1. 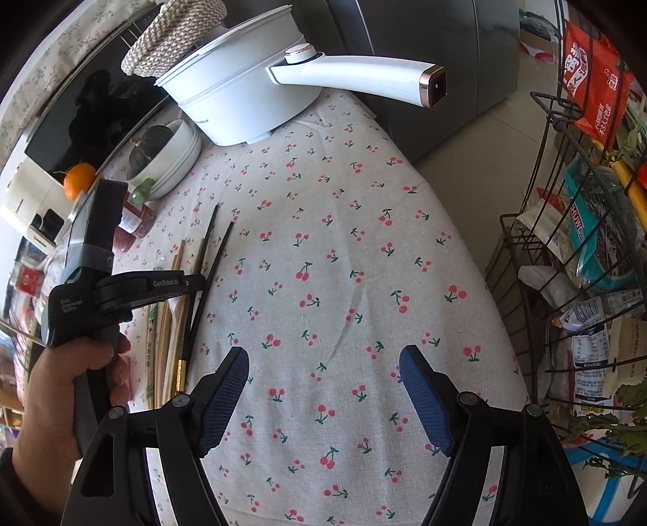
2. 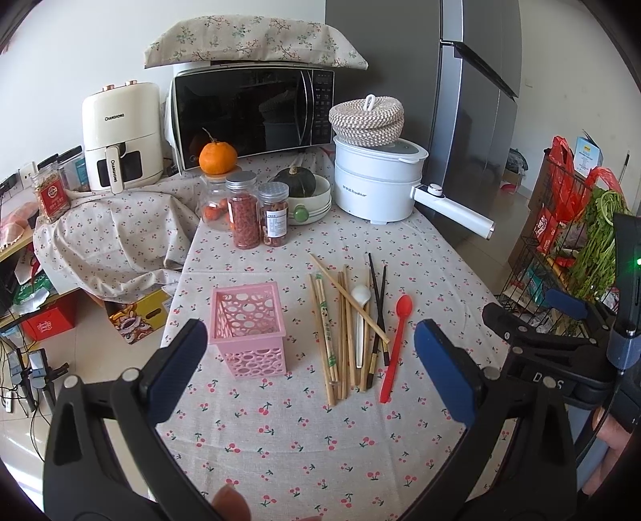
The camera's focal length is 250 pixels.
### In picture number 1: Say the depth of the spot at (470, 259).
17.2 centimetres.

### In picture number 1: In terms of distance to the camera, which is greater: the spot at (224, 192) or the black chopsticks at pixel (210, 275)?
The spot at (224, 192).

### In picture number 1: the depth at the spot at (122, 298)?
11.3 centimetres.

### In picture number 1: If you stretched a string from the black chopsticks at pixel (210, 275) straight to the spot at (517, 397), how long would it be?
30.0 centimetres.

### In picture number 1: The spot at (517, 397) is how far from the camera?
12.1 centimetres.

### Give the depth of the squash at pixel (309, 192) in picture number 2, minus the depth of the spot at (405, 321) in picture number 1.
37.0 centimetres.

